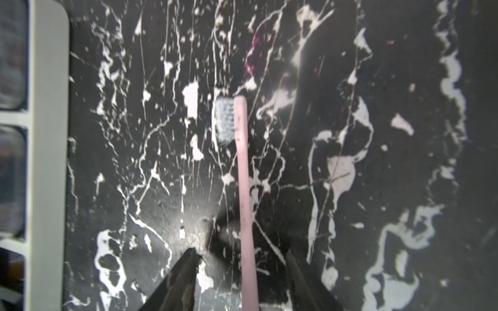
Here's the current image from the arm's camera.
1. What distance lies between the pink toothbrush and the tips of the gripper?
Distance is 7.5 centimeters.
